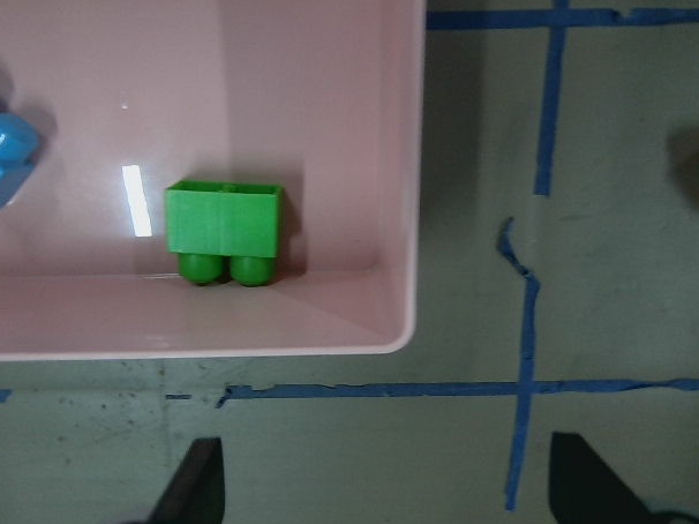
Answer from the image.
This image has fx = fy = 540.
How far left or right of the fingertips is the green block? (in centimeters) left by 7.8 cm
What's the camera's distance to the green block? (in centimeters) ~30.9 cm
